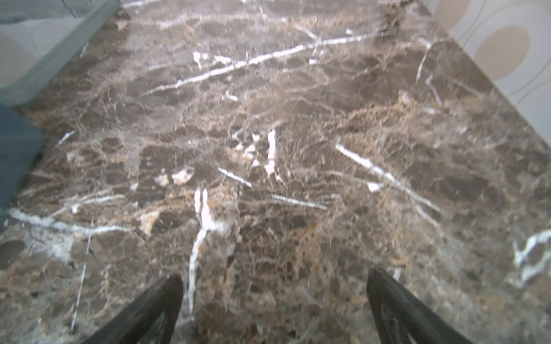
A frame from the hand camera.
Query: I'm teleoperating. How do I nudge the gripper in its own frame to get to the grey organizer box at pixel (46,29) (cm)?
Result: left: 26.5 centimeters / up: 12.3 centimeters / forward: 21.3 centimeters
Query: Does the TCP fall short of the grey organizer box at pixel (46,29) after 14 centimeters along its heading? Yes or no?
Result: yes
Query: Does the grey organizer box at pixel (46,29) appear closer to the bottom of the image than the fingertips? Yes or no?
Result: no
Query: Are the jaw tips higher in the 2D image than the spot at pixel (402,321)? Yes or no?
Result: yes
